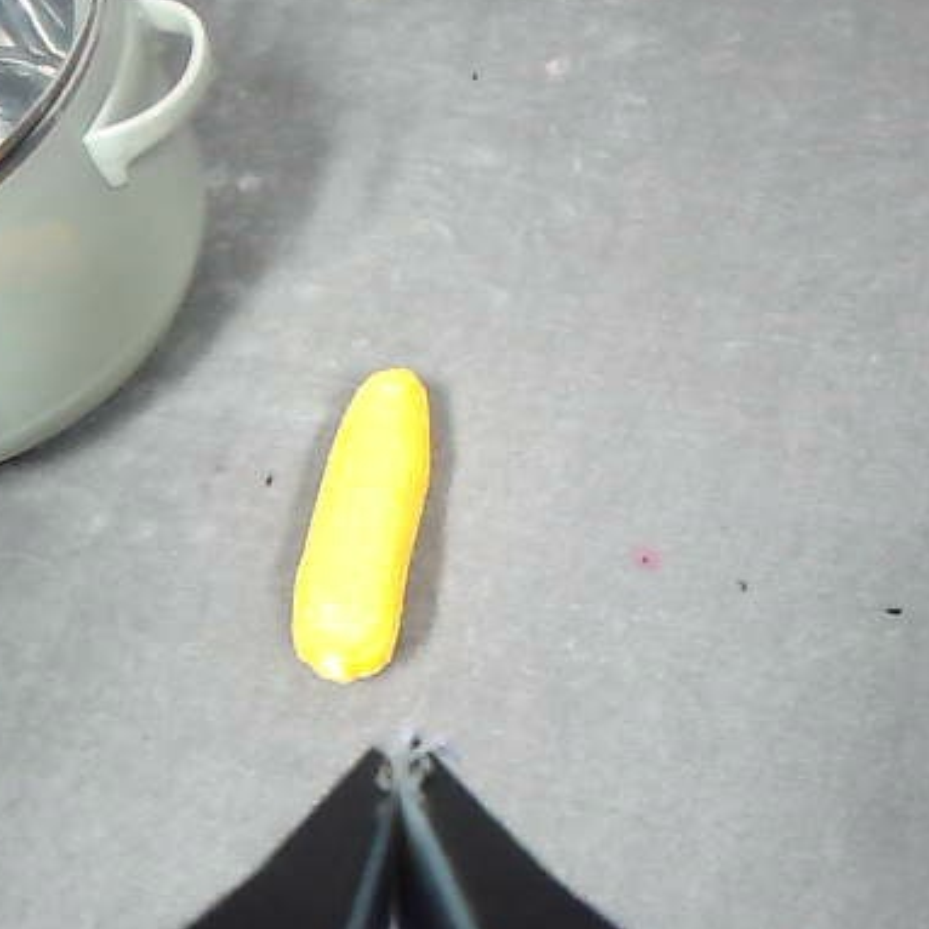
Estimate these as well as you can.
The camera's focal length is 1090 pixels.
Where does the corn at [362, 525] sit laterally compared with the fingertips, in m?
left 0.017m
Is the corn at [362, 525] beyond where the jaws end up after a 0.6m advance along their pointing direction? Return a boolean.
false
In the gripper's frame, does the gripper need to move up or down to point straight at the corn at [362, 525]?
down
